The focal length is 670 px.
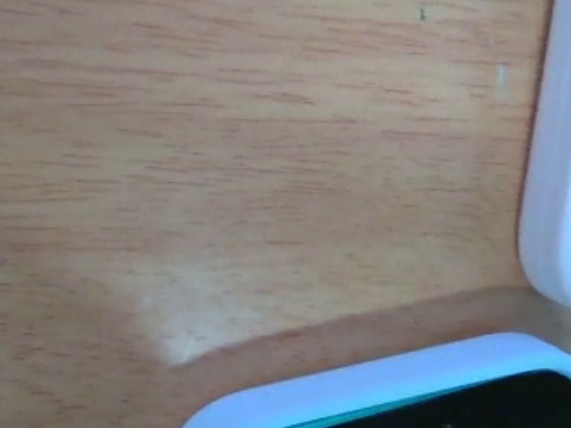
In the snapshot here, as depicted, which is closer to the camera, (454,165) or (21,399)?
(21,399)

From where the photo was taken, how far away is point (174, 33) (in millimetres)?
89

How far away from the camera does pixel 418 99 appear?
0.348 ft

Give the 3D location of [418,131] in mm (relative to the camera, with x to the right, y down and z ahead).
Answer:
(20, -12, 107)

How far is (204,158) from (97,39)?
0.021m

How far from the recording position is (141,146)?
0.090 m

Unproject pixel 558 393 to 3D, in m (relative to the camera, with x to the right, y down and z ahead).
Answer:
(0.045, 0.030, 0.115)

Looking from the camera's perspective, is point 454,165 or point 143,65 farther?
point 454,165

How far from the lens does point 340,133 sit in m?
0.102

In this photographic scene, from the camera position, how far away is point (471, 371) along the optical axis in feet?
0.359

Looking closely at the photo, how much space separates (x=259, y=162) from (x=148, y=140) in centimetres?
1.7

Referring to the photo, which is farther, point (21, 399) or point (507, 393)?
point (507, 393)

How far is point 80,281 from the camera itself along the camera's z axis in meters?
0.090

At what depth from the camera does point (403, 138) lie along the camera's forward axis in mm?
106

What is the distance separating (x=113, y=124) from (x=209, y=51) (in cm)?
1.6

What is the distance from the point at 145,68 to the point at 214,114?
1.1 cm

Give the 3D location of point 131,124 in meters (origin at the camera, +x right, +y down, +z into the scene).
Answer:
(-0.021, -0.012, 0.089)

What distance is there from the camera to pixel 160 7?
8.8cm

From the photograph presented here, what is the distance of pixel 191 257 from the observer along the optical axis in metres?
0.096

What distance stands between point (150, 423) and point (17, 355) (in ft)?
0.076

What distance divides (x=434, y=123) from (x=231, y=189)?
0.034 metres
